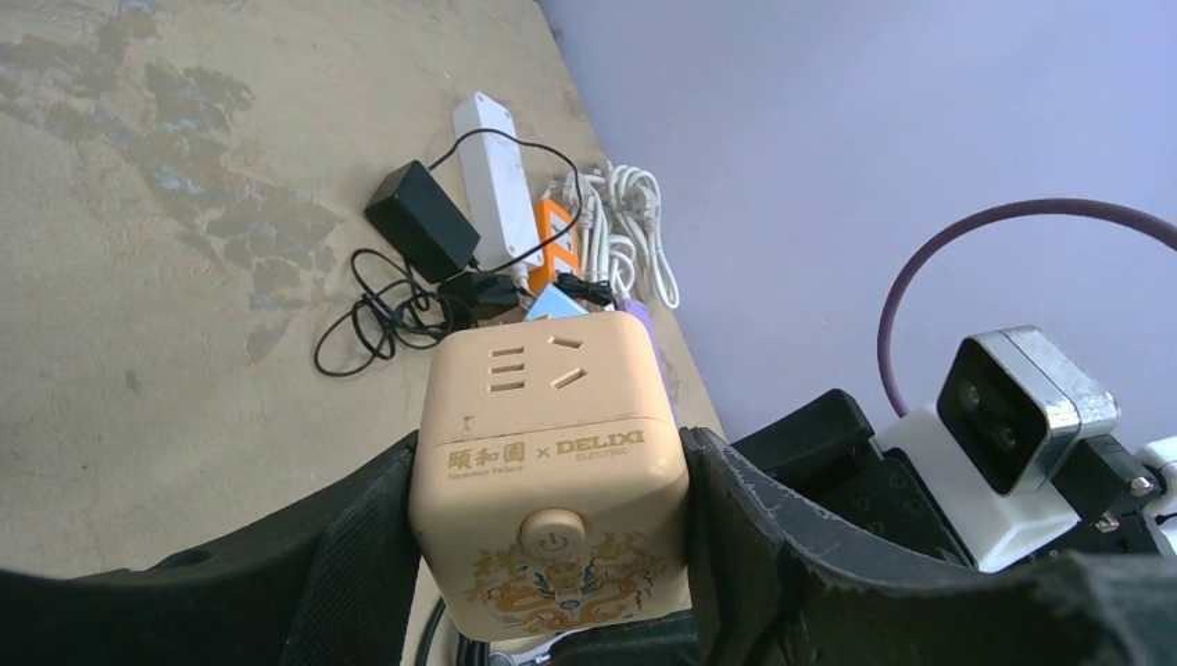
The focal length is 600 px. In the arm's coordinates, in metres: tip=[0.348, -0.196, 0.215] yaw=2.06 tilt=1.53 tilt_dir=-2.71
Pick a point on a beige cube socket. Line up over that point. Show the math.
Beige cube socket: pixel (548, 416)
Where the gripper would land: (184, 576)
Offset right in the picture ≈ -0.029 m, ignoring height (the point only appears right of the landing spot because of the viewpoint)
Offset up in the picture ≈ -0.015 m, ignoring height (the point only appears above the landing spot because of the viewpoint)
Picture right, in the arm's axes = (cos(yaw), sin(yaw)) = (cos(2.06), sin(2.06)) = (-0.470, 0.883)
Picture up, in the arm's axes = (-sin(yaw), cos(yaw)) = (-0.883, -0.470)
Move = offset right × picture right + offset up × picture up = -0.029 × (-0.470, 0.883) + (-0.015) × (-0.883, -0.470) = (0.027, -0.019) m
Target = tip + move = (0.348, -0.196) + (0.027, -0.019) = (0.375, -0.215) m
Length of the move = √(0.027² + (-0.019)²) = 0.033 m
Lined up already (within 0.02 m)? 0.033 ≥ 0.02, so no
